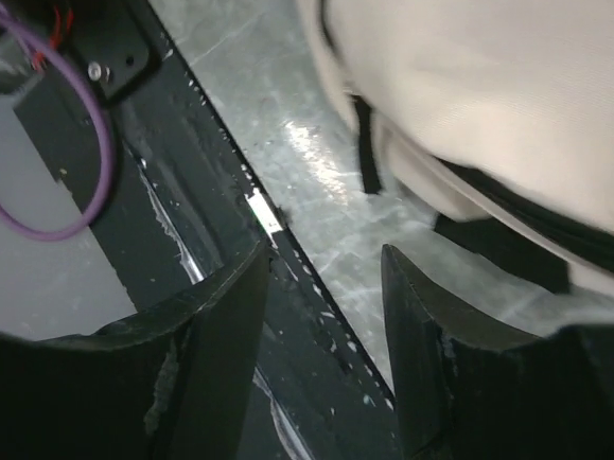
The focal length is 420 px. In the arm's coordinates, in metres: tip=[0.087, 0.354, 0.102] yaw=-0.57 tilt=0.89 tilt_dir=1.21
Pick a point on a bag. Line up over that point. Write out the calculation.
Bag: pixel (497, 77)
Where the gripper would land: (371, 233)
Error right in the image: about 0.059 m
Error up in the image: about 0.058 m
Image right, in the arm's axes = (cos(yaw), sin(yaw)) = (cos(-0.57), sin(-0.57)) = (0.842, -0.540)
Image up, in the arm's axes = (-sin(yaw), cos(yaw)) = (0.540, 0.842)
Move = error right * image right + error up * image up = 0.059 * (0.842, -0.540) + 0.058 * (0.540, 0.842) = (0.081, 0.017) m
New position = tip + move = (0.087, 0.354) + (0.081, 0.017) = (0.168, 0.371) m
Distance to move = sqrt(0.081^2 + 0.017^2) = 0.083 m
Lined up to begin with (within 0.02 m)? 0.083 >= 0.02, so no
